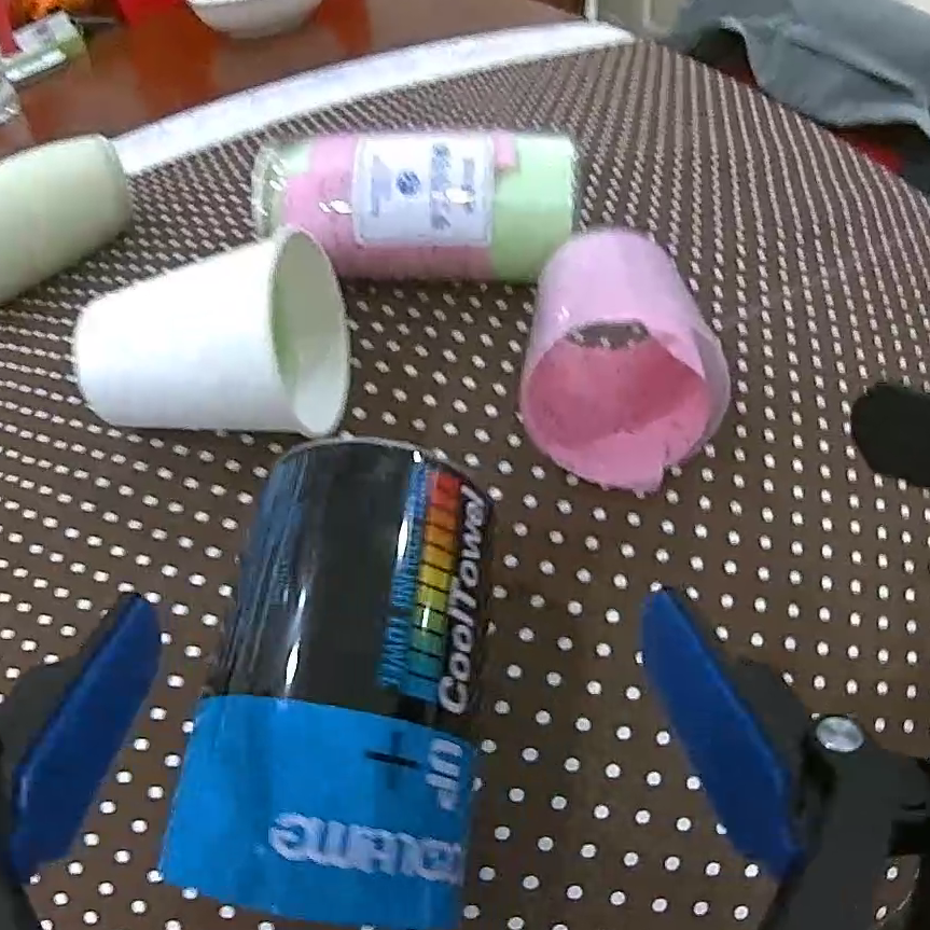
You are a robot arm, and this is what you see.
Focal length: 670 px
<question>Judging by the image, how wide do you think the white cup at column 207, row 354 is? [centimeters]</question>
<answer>approx. 6.0 centimeters</answer>
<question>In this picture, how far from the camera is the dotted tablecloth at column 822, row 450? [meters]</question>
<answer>approx. 0.216 meters</answer>
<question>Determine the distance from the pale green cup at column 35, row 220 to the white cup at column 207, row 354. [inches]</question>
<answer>approx. 7.5 inches</answer>
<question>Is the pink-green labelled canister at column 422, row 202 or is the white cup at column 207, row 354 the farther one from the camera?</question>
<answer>the pink-green labelled canister</answer>
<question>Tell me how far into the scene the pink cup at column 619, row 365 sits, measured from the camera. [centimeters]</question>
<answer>approx. 24.1 centimeters</answer>
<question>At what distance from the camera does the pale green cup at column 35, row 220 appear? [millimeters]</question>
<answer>approx. 310 millimeters</answer>
